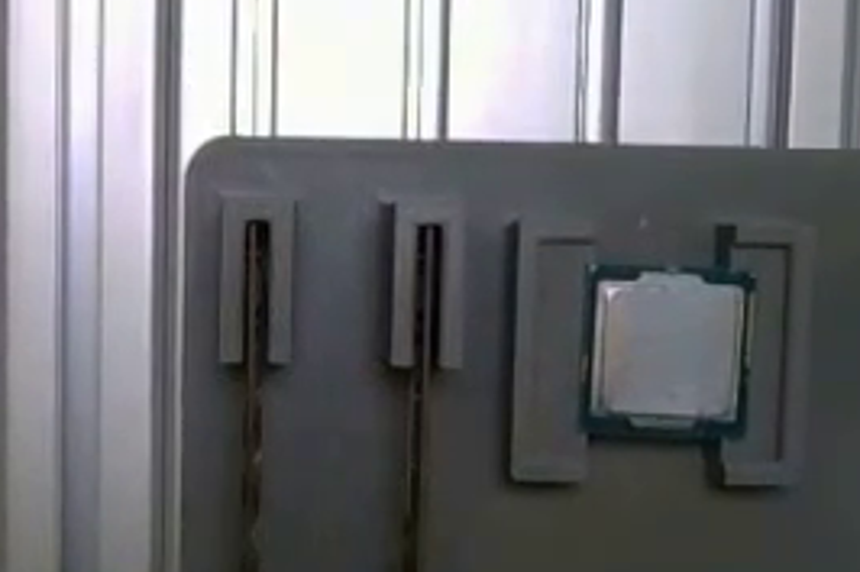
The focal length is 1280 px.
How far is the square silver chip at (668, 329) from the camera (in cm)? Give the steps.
Physical size: about 3.4 cm
Edges: (663, 430), (672, 272)
Size in the image = sqrt((672 - 663)^2 + (430 - 272)^2) = 158 px
Distance = focal length * physical size / size in the image = 1280 * 3.4 / 158 = 27.5 cm
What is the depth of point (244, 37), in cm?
28.9
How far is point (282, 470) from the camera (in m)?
0.289
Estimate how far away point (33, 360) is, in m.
0.294
